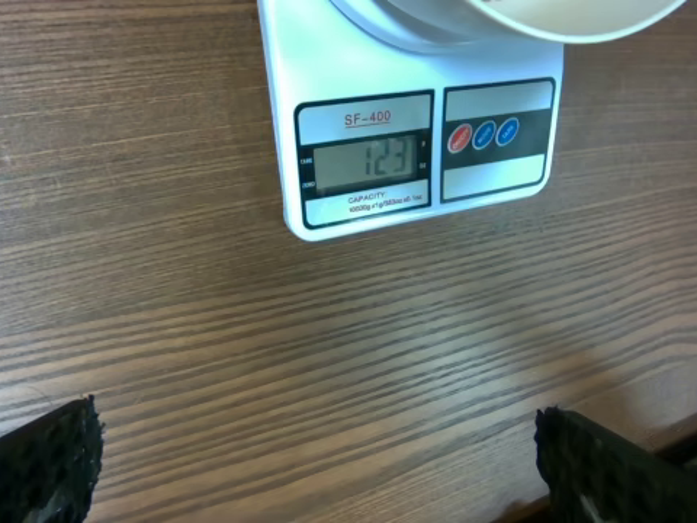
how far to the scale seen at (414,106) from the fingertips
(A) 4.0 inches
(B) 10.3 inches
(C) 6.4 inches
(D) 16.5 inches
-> C
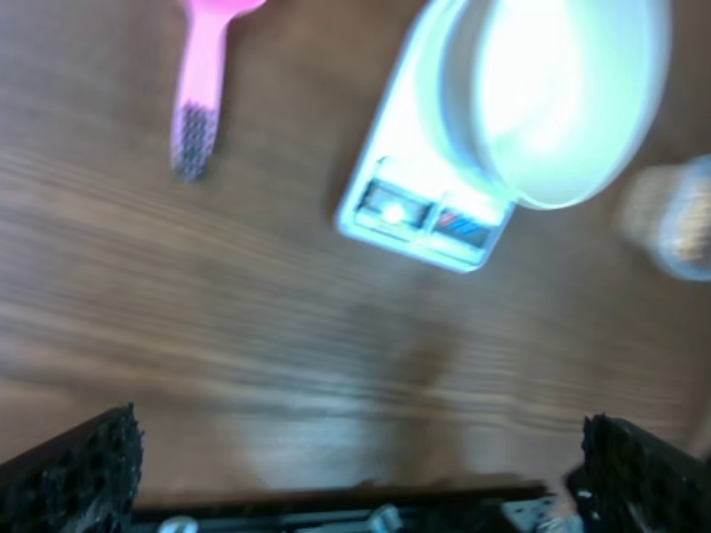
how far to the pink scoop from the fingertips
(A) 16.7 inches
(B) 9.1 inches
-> B
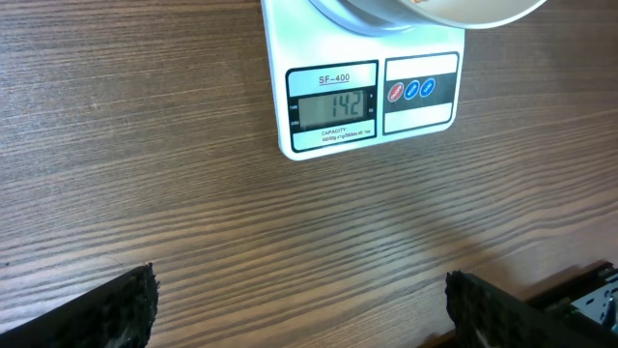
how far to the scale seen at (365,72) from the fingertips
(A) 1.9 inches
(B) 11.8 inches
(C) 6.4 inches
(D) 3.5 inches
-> C
